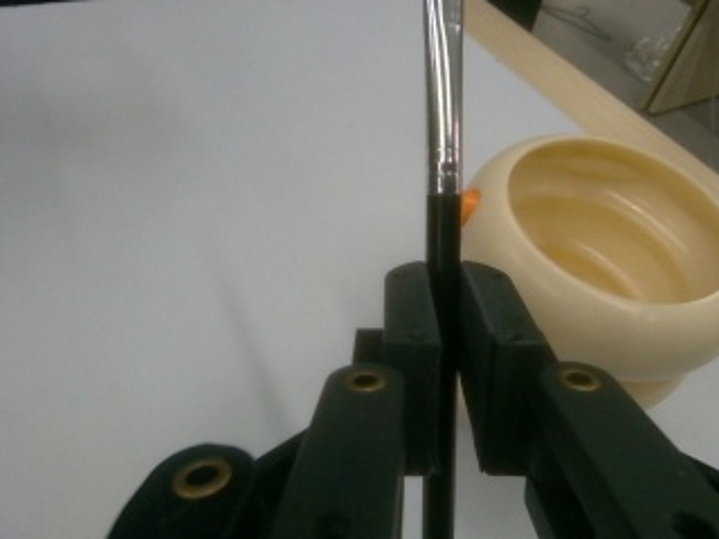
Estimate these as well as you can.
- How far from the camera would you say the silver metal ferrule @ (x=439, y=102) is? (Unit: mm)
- 85 millimeters.
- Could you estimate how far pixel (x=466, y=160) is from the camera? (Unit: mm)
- 329 millimeters.
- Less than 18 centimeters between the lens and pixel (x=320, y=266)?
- No.
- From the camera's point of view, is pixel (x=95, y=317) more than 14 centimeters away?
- Yes.
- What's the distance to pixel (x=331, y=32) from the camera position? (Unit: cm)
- 42.8 centimeters.
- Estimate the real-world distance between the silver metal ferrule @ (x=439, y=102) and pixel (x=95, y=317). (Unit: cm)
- 21.6 centimeters.
